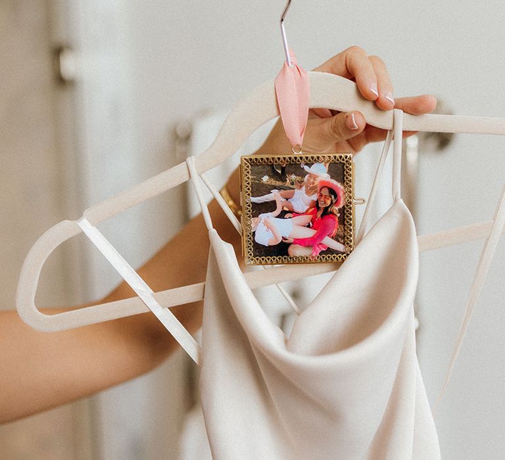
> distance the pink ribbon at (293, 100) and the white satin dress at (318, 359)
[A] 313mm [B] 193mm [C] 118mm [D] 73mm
[B] 193mm
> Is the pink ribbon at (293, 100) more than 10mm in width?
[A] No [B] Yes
[B] Yes
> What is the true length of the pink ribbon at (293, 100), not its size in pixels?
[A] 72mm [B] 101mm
[A] 72mm
